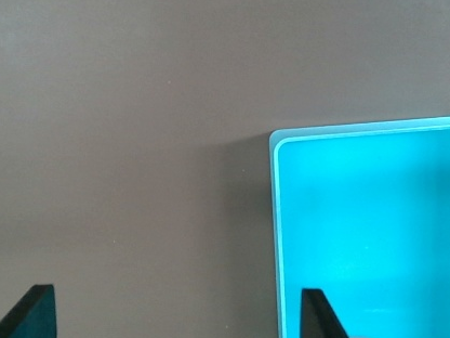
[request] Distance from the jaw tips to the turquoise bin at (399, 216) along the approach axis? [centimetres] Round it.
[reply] 34
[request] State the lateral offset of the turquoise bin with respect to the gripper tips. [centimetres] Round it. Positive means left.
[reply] -25
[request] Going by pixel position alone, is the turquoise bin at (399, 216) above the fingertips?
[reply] yes
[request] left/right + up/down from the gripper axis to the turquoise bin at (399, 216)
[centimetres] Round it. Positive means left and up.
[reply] [-25, -7]
